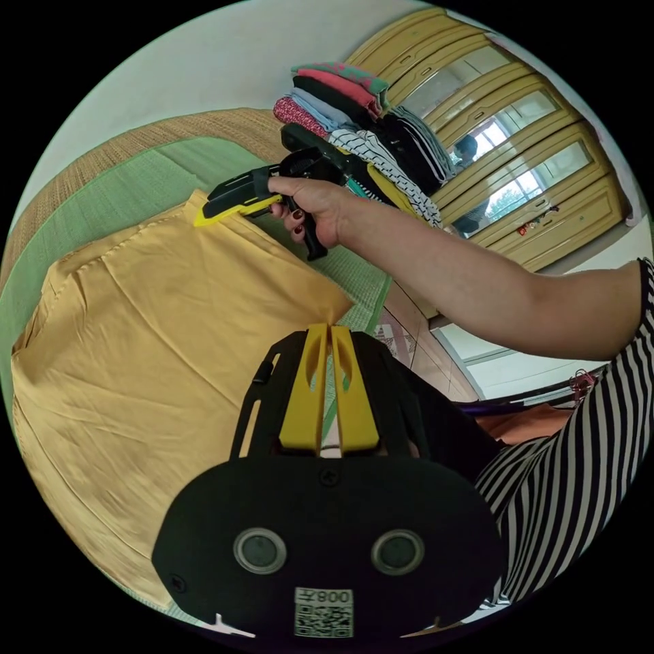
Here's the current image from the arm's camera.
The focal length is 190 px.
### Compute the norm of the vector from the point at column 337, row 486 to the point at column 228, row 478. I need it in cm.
3.3 cm.

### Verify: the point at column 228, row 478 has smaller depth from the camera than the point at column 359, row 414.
Yes.

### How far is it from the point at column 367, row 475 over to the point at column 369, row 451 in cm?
1.5 cm.

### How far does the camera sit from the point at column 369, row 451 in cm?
6.1 cm.

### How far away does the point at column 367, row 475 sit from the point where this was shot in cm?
4.7 cm.

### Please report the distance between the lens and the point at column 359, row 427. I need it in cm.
6.7 cm.

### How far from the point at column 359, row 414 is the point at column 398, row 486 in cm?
3.2 cm.

